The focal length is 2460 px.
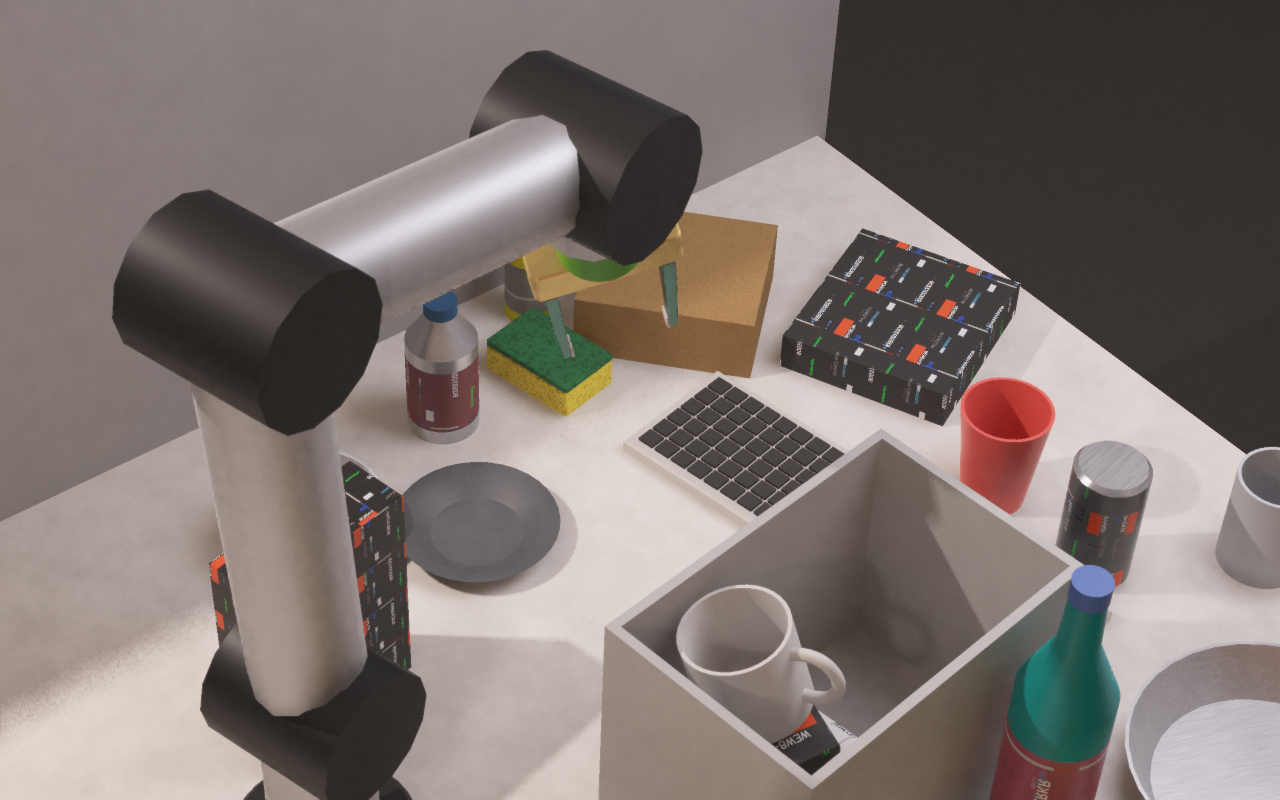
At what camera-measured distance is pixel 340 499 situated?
5.160 feet

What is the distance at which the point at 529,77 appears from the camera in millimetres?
1619

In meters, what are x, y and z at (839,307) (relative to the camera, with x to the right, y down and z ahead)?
(0.186, -0.086, 2.288)

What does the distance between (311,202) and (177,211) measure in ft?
2.254

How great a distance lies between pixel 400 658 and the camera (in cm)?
198.1

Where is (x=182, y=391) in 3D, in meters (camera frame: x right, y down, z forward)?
(-0.402, -0.007, 2.159)

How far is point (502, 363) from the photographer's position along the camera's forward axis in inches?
88.41

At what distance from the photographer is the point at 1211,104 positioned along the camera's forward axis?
146.29 inches

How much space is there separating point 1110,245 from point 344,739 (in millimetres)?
2036

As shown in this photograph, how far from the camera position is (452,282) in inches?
60.39

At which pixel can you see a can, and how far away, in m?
(1105, 506), 2.017 m

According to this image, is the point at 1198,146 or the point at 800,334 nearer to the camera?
the point at 800,334

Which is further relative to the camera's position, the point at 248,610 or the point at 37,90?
the point at 37,90

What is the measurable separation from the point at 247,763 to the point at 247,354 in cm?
62.0

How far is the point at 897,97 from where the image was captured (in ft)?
12.144

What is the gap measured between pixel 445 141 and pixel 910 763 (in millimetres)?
752

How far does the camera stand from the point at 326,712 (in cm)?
167.5

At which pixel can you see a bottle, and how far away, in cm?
(442, 373), 213.5 cm

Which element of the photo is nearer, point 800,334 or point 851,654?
point 851,654
